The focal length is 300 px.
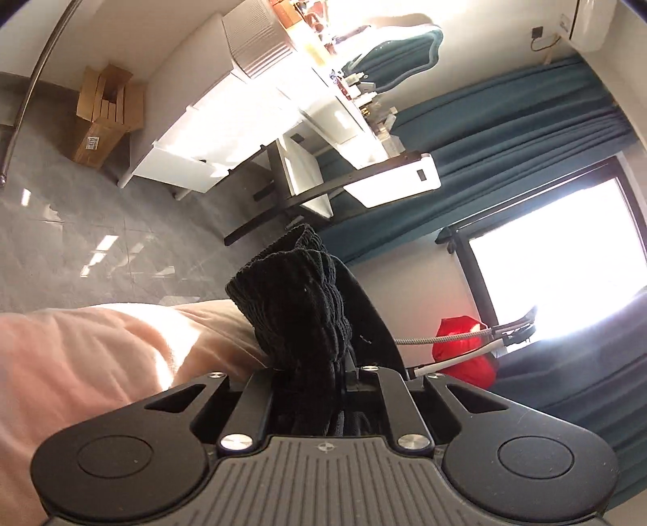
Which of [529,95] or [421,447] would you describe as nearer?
[421,447]

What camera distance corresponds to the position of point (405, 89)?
4.762ft

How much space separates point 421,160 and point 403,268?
875 mm

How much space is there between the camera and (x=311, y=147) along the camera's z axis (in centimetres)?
178.1

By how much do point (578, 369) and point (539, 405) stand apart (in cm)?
31.6

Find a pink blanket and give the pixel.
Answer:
[81, 364]

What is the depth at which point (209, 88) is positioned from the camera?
672 mm

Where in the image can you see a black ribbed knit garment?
(294, 304)

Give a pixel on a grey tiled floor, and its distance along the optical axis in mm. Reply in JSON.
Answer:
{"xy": [81, 226], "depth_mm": 748}

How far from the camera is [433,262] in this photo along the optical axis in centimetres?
170.7

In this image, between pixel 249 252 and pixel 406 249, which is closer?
pixel 249 252

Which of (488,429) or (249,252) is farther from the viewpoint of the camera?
(249,252)

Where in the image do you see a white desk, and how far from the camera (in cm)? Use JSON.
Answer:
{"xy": [227, 134], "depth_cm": 87.9}

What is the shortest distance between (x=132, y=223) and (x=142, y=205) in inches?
4.30

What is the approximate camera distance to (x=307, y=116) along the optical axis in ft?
3.077

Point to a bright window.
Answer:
(557, 259)

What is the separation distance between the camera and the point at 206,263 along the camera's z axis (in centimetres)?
123.7

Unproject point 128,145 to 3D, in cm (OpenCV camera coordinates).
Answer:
(-82.3, -56.9, 95.9)

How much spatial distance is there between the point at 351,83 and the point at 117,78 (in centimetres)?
109.9

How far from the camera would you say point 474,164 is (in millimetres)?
1520

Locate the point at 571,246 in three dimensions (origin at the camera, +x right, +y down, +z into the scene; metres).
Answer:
(1.504, -0.228, 1.402)

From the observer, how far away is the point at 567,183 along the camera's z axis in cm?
139.4
